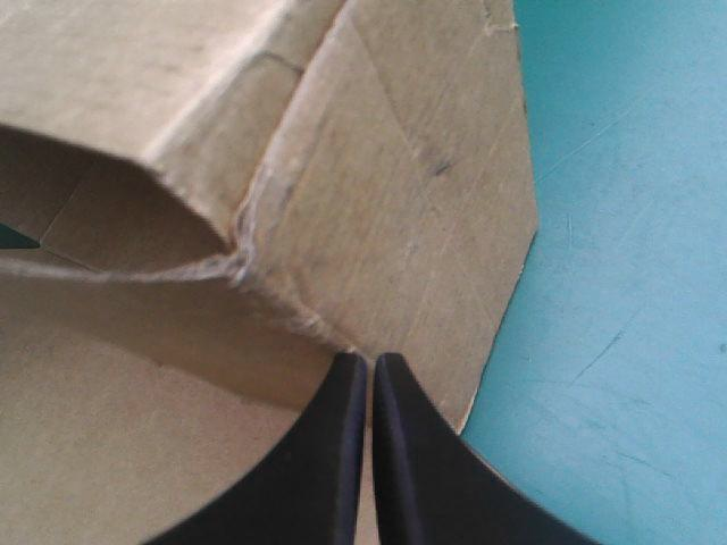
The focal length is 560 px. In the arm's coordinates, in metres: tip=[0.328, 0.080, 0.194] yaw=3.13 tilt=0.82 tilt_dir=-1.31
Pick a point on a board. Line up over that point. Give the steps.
Board: pixel (375, 204)
Spot straight below the gripper: (446, 443)
Gap right in the picture: about 0.006 m (measured in the arm's xy plane; from this camera angle, the point appears left of the landing spot)
Gap up in the picture: about 0.036 m
Picture right, in the arm's axes = (cos(yaw), sin(yaw)) = (cos(3.13), sin(3.13)) = (-1.000, 0.012)
Picture up, in the arm's axes = (-sin(yaw), cos(yaw)) = (-0.012, -1.000)
Move = gap right * picture right + gap up * picture up = 0.006 * (-1.000, 0.012) + 0.036 * (-0.012, -1.000) = (-0.006, -0.036) m
Target = tip + move = (0.328, 0.080) + (-0.006, -0.036) = (0.322, 0.044) m
Distance to move = sqrt((-0.006)^2 + (-0.036)^2) = 0.036 m
Already lined up (within 0.02 m)? 0.036 >= 0.02, so no
